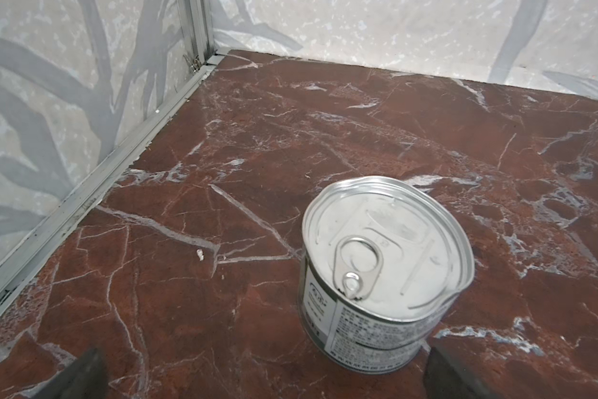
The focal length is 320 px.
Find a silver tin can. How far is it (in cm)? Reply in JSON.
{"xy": [389, 260], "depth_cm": 14.8}
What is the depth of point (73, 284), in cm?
20.7
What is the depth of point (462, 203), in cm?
24.6
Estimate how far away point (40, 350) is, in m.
0.180
